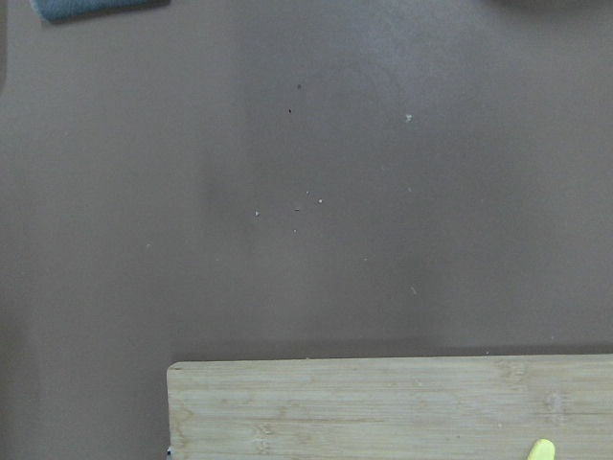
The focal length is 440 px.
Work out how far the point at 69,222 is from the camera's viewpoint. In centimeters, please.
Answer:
Maybe 37.5 centimeters.
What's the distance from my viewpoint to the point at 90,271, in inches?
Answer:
Looks like 14.6 inches.
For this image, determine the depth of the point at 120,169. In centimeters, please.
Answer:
About 36.8 centimeters.
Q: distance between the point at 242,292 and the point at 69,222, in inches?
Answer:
Best guess: 6.5 inches.
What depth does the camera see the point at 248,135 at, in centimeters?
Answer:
Its depth is about 34.8 centimeters.
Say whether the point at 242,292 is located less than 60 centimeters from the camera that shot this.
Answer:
Yes
